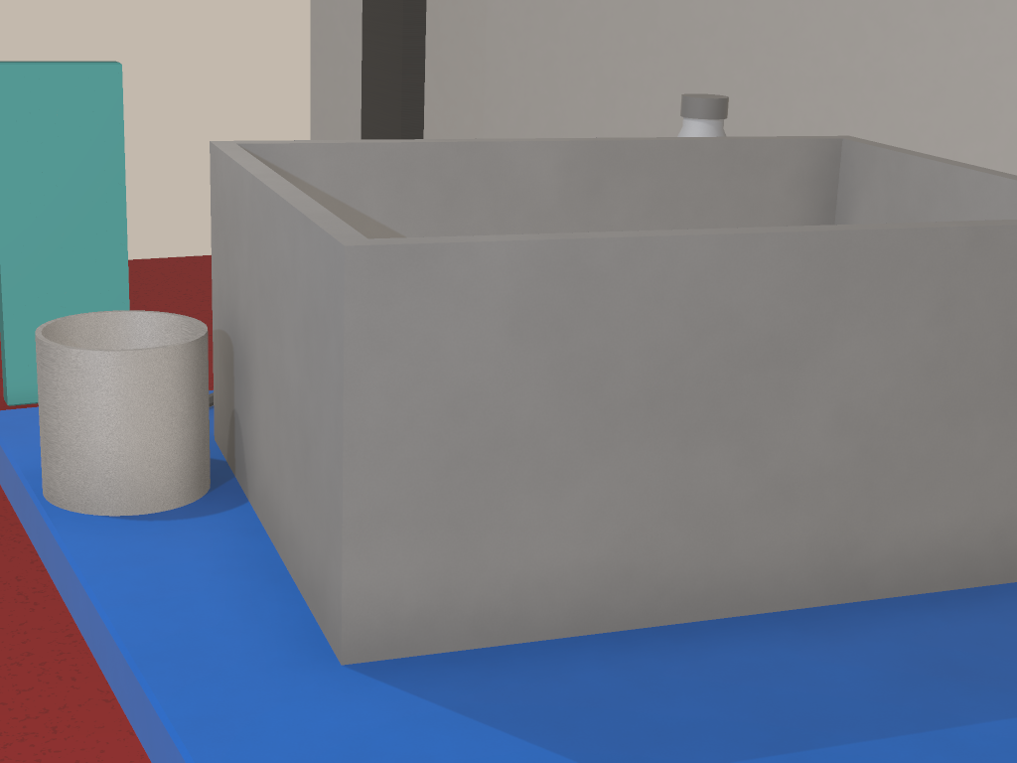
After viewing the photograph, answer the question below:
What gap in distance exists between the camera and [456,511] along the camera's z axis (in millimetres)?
626

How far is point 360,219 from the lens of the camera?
879 millimetres

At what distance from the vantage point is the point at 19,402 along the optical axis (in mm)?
3710

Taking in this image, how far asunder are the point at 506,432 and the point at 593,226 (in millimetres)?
329

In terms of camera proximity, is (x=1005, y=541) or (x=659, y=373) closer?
(x=659, y=373)

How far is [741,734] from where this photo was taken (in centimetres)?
58.4

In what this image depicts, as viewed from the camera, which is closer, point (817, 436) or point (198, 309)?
point (817, 436)

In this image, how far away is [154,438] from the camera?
772mm

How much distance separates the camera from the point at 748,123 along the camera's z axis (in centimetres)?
474.1

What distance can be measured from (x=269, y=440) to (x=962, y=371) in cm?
31.9

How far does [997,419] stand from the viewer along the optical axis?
0.706m

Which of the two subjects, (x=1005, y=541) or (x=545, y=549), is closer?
(x=545, y=549)

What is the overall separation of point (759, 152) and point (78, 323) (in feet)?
1.359

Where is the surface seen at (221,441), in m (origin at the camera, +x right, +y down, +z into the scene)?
(-0.159, 0.033, 0.873)

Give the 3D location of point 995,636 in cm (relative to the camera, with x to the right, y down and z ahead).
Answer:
(21.0, 11.0, 67.6)

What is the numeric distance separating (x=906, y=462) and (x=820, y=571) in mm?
61

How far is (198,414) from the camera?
0.792 metres
